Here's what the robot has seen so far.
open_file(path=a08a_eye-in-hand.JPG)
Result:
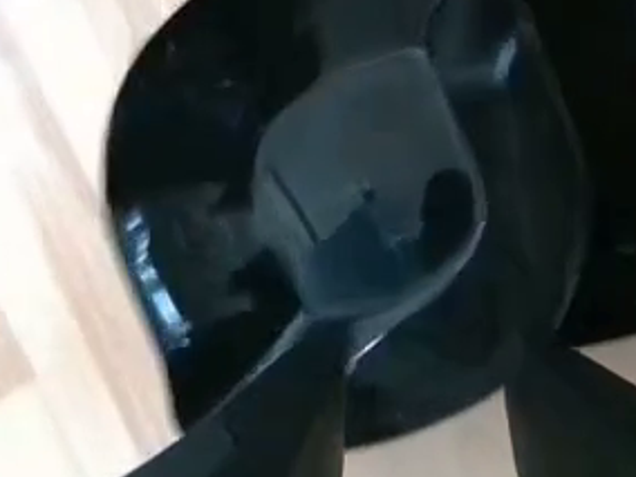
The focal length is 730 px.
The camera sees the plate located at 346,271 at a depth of 11.8 cm.
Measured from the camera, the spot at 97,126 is 20.2 cm away.
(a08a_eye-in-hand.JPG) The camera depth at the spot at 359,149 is 11.8 cm.
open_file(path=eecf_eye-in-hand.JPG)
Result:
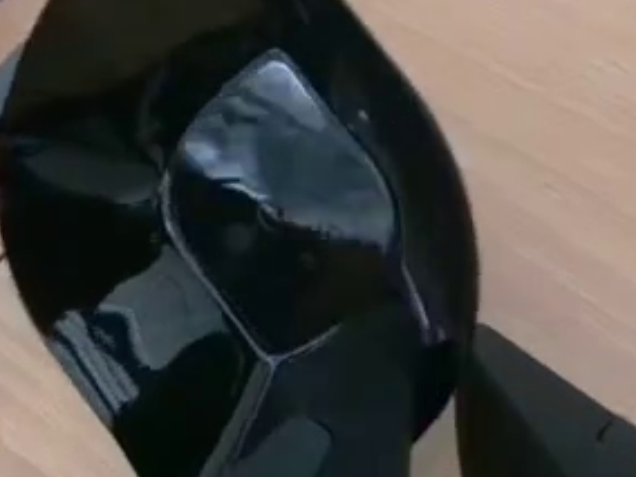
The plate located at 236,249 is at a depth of 12.0 cm.
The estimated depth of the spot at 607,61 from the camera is 15.9 cm.
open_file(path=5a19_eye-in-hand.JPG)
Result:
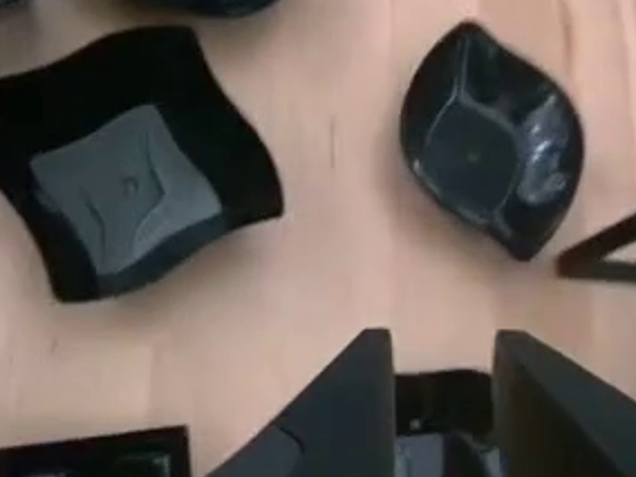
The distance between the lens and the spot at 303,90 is 32.8 cm.
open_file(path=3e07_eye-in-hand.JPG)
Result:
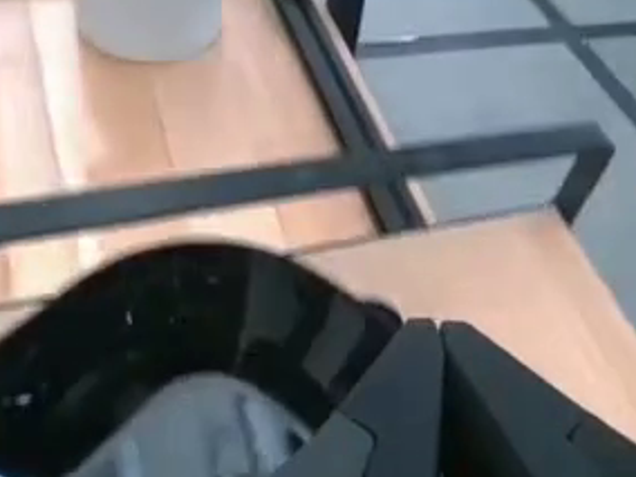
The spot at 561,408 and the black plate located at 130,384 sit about 10.3 cm from each other.
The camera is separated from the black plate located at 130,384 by 15.5 cm.
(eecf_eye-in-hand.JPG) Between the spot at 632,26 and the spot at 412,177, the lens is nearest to the spot at 412,177.
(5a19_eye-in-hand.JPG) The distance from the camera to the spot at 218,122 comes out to 28.8 cm.
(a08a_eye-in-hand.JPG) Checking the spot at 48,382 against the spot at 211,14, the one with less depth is the spot at 211,14.
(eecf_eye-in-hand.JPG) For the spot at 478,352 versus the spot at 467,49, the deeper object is the spot at 467,49.
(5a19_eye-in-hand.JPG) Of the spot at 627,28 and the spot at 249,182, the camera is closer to the spot at 249,182.
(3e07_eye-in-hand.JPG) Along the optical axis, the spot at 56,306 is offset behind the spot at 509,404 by 7.3 cm.
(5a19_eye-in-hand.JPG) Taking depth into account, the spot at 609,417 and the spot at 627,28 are 37.1 cm apart.
